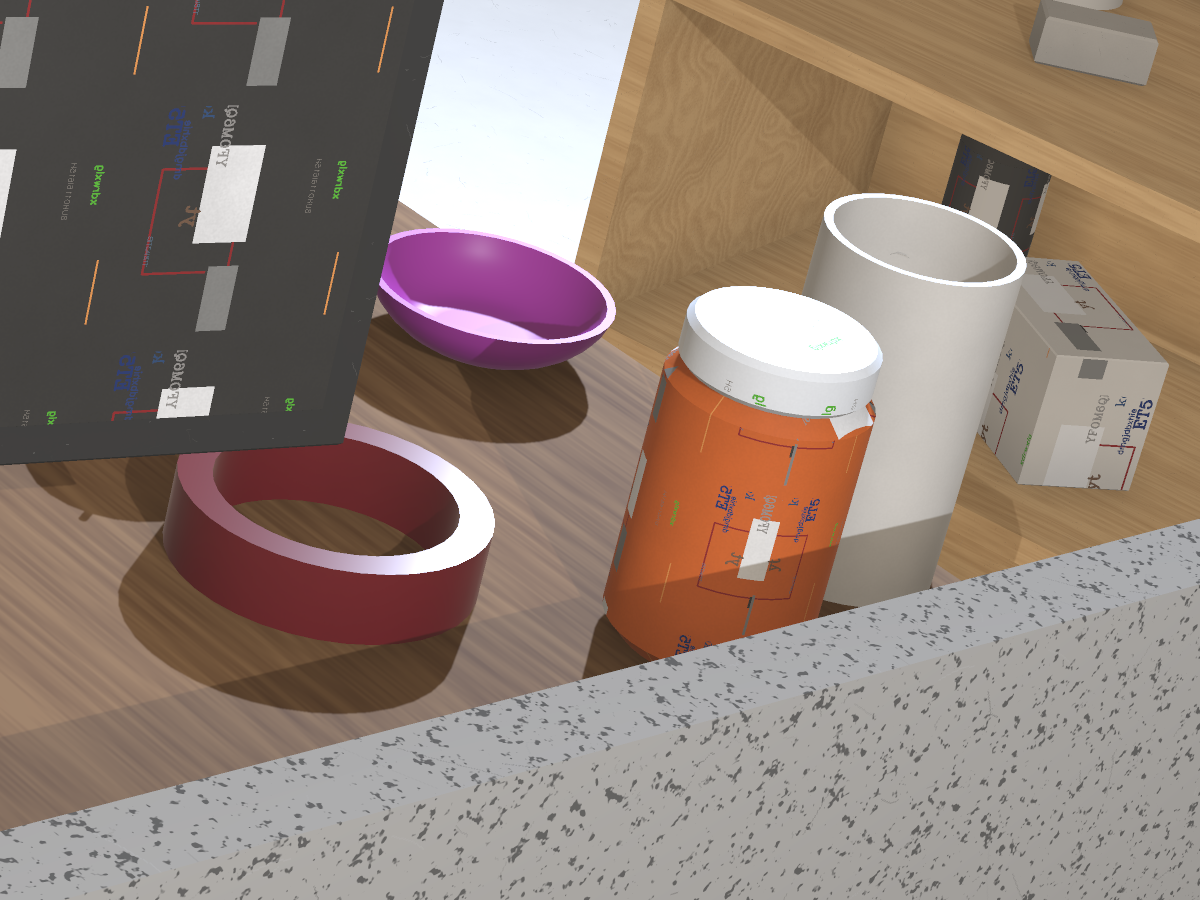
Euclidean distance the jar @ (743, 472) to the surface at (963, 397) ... 0.11 m.
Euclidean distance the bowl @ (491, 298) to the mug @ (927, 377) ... 0.22 m.
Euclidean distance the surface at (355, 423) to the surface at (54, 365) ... 0.33 m.
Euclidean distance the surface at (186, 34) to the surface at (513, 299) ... 0.46 m.
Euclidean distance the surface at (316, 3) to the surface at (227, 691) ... 0.24 m.
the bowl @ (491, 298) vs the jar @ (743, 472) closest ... The jar.
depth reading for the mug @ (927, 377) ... 1.32 m.
